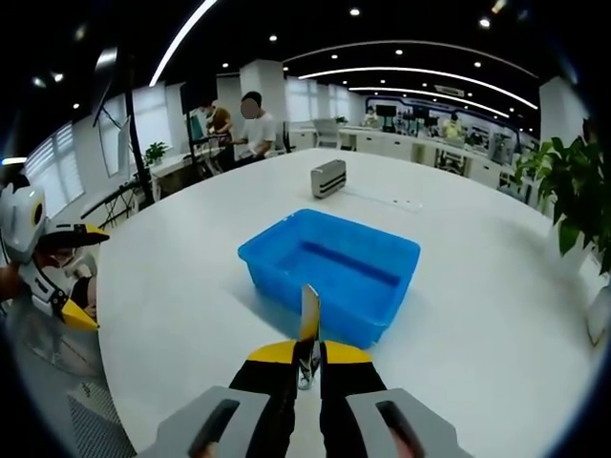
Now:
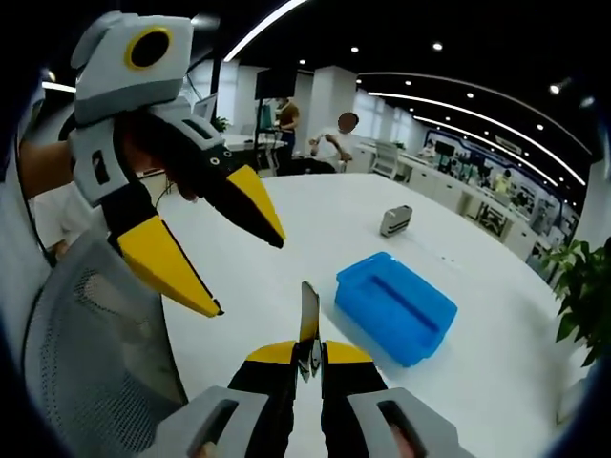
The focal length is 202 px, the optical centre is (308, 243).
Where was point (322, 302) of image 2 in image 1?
[239, 288]
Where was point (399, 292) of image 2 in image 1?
[338, 251]
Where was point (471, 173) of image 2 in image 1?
[418, 127]
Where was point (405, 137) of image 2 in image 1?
[345, 111]
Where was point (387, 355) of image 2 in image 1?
[336, 336]
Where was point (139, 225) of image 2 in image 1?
moved
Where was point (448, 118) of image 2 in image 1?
[383, 81]
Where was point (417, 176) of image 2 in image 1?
[363, 142]
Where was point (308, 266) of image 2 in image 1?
[226, 253]
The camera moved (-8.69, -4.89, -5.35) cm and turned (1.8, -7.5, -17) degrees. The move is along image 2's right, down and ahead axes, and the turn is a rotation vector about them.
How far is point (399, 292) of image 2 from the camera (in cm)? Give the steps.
Same point in image 1: (338, 251)
Lens distortion: too large to triangulate
Estimated depth ≈ 31.4 cm
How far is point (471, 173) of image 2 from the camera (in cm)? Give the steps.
Same point in image 1: (418, 127)
Lens distortion: too large to triangulate
Estimated depth ≈ 352.7 cm
